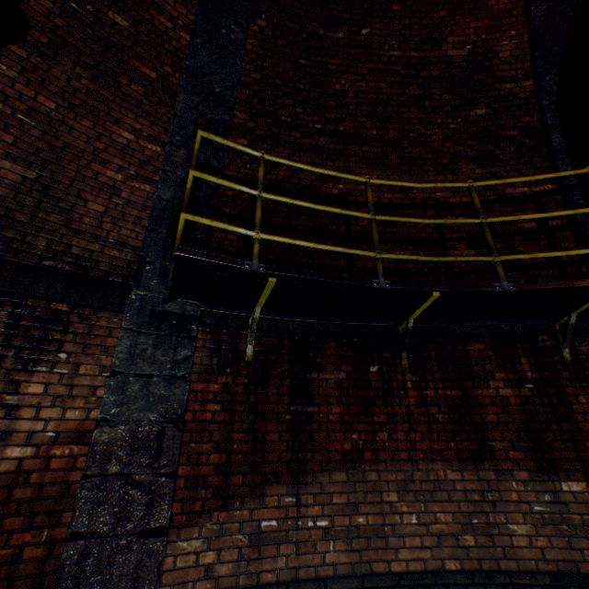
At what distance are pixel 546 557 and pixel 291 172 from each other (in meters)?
5.10

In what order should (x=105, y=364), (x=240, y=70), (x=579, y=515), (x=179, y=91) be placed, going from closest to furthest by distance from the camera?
1. (x=105, y=364)
2. (x=579, y=515)
3. (x=179, y=91)
4. (x=240, y=70)

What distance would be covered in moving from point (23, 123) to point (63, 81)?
2.23ft

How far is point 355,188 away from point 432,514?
4077 mm

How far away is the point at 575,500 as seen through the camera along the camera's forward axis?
9.66 feet

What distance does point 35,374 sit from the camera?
245 centimetres

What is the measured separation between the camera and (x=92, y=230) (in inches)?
120

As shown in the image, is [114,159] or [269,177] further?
[269,177]

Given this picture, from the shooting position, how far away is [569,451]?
3.11 m

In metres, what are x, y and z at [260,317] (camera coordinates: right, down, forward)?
(-0.39, 0.27, 3.40)

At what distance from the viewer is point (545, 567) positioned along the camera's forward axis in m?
2.77

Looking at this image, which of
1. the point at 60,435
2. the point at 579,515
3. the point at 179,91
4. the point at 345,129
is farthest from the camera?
the point at 345,129

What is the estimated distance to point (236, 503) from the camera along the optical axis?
8.87ft

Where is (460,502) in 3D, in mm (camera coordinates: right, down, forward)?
(1693, 2125, 3002)

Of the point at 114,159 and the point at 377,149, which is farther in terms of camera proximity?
the point at 377,149

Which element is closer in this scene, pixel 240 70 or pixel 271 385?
pixel 271 385

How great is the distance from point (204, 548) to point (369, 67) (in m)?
6.30

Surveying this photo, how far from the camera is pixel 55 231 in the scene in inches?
113

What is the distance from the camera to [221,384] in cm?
308

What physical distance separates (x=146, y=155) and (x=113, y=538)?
12.2 ft

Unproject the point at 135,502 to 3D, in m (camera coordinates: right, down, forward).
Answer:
(-1.24, 1.63, 2.30)

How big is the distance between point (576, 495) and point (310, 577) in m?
2.76

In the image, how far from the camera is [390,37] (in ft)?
14.8
